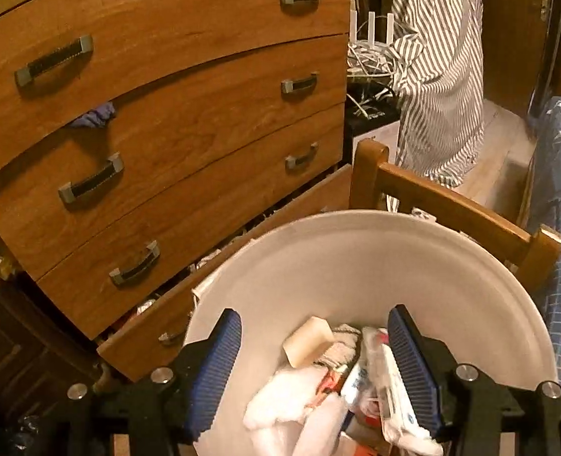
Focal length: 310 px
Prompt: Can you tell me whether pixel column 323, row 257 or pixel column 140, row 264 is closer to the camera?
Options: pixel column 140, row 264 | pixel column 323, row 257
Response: pixel column 323, row 257

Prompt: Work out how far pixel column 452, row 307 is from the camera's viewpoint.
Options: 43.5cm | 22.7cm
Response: 22.7cm

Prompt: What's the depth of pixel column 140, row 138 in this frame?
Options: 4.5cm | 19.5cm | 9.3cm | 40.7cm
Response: 40.7cm

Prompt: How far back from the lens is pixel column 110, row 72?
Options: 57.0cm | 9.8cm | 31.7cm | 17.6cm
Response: 31.7cm

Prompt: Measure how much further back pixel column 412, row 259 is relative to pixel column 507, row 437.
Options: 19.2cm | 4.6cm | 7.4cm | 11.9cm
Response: 11.9cm

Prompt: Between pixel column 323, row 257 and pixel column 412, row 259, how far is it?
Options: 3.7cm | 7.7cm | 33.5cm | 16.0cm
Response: 7.7cm

